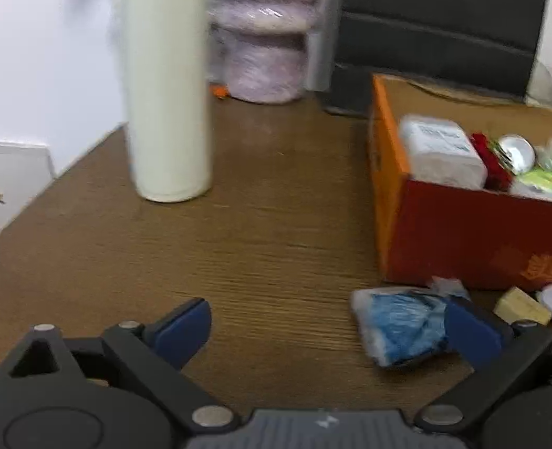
the surface at column 296, row 236 distance from the table at column 252, row 231 (centimetres) = 3.0
the surface at column 52, row 170 depth (centimetres) = 76.7
larger camera distance the surface at column 422, row 166 or the surface at column 466, row 333 = surface at column 422, row 166
deeper of the table at column 252, row 231 and the surface at column 108, row 68 = surface at column 108, row 68
